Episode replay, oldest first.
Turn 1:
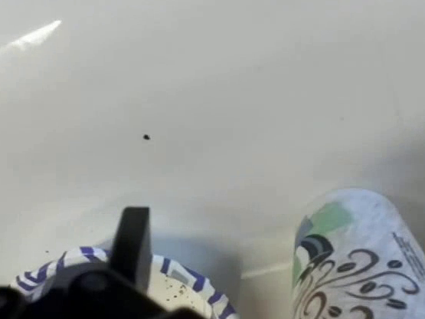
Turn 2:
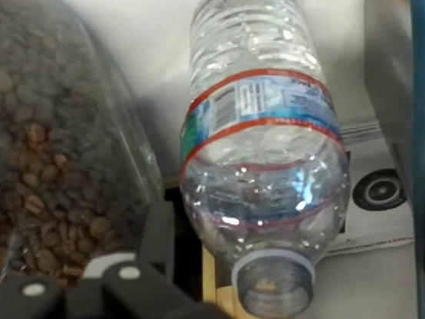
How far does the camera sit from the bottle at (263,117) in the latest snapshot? 21.8 centimetres.
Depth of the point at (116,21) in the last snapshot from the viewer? 33.2 centimetres.
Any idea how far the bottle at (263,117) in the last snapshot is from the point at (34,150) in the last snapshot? 10.3 centimetres.
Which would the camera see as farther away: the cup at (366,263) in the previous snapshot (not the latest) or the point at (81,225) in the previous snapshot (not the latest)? The point at (81,225) in the previous snapshot (not the latest).
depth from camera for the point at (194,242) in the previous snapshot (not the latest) 34.1 centimetres.
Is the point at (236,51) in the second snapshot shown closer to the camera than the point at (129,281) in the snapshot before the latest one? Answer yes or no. No.
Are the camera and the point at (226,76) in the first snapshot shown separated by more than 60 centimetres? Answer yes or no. No.
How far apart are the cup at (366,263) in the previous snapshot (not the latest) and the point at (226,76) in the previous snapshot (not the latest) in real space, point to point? 11.2 centimetres.
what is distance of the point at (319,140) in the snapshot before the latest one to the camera 30.2 centimetres.
